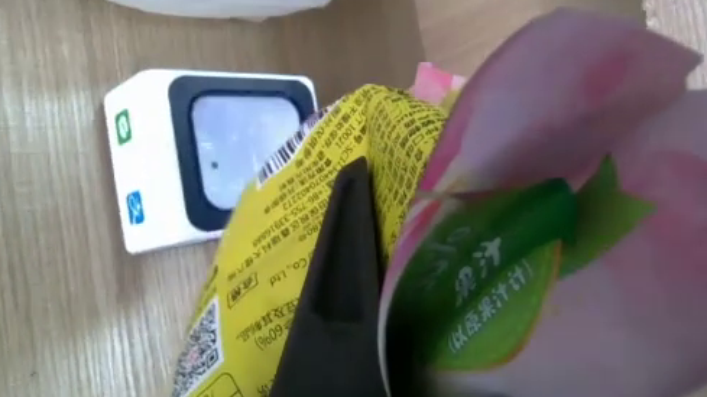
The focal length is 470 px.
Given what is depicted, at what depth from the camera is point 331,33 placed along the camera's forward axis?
0.393 m

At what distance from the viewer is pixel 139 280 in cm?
25.7

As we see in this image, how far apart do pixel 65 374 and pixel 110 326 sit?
0.029 metres

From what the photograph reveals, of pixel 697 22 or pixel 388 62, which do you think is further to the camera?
pixel 388 62

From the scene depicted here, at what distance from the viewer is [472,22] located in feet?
1.362

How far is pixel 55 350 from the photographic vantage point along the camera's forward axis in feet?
0.736

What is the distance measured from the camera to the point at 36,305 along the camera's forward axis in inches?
8.71

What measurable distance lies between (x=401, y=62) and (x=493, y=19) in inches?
3.65

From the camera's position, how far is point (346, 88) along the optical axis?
39.5 centimetres

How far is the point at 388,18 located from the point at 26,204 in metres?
0.345

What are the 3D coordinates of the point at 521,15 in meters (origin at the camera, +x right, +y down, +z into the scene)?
(0.135, -0.148, 0.384)

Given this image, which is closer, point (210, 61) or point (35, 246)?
point (35, 246)

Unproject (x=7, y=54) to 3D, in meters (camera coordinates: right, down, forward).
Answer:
(-0.168, -0.070, 0.226)

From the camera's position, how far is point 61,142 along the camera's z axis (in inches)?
9.36

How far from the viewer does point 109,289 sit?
9.66 inches

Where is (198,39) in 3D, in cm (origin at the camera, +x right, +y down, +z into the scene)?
(-10.0, -10.3, 30.4)

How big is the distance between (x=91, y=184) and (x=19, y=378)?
3.87 inches

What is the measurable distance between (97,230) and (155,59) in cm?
10.8

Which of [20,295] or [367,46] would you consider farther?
[367,46]

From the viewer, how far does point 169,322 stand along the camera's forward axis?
266 mm

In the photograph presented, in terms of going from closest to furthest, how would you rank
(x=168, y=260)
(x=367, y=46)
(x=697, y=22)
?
(x=697, y=22) → (x=168, y=260) → (x=367, y=46)

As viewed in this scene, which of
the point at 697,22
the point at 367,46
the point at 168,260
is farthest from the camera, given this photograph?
the point at 367,46

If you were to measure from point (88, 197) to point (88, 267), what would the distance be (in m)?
0.037
